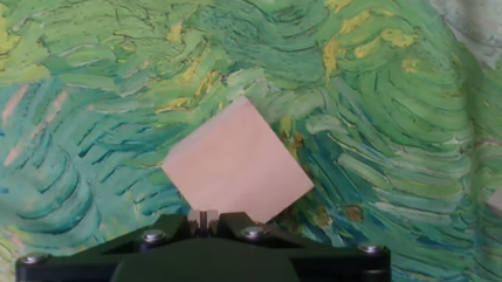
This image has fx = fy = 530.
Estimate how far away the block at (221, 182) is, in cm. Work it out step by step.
True size ≈ 6.0 cm
Edges: (191, 206), (279, 140)
Size in the image = √((279 − 191)² + (206 − 140)²) = 110 px
Depth = focal length × true size ÷ size in the image = 530 × 6.0 ÷ 110 = 28.9 cm
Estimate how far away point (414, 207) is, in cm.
34.5
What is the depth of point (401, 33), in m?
0.343
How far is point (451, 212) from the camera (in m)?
0.339
